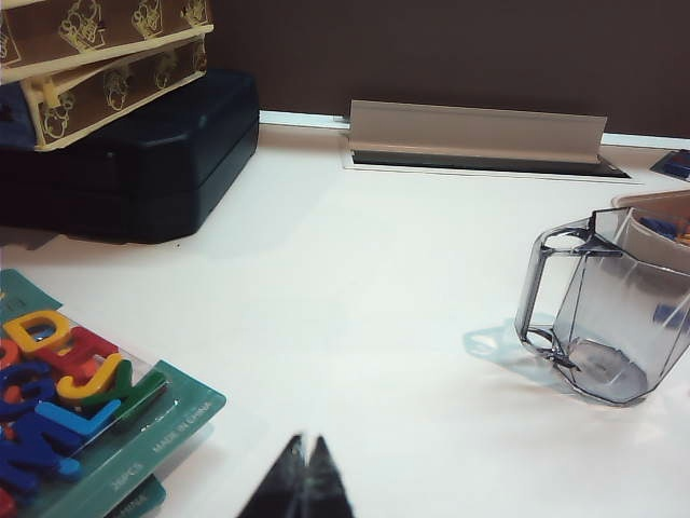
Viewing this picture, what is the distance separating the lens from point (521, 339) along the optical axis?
31.1 centimetres

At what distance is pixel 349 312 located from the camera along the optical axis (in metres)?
0.36

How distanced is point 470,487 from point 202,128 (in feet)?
1.10

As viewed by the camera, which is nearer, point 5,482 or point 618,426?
point 5,482

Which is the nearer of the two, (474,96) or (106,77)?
(106,77)

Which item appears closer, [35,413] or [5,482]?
[5,482]

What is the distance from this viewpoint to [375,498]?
0.24 m

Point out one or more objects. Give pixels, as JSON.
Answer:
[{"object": "clear mug", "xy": [609, 313]}]

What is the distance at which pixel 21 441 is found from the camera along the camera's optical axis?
0.20 meters

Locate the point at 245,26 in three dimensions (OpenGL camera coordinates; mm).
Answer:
(-140, 302, -635)

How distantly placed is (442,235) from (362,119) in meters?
0.27

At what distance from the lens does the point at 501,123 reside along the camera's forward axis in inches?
27.18

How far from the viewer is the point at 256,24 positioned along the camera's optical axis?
633 mm

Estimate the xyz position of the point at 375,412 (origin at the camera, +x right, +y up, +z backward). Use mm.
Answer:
(12, -88, -285)

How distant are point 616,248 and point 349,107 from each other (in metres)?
0.51

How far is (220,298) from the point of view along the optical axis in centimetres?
36.0

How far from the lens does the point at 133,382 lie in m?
0.24

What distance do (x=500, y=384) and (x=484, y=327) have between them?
5.6cm
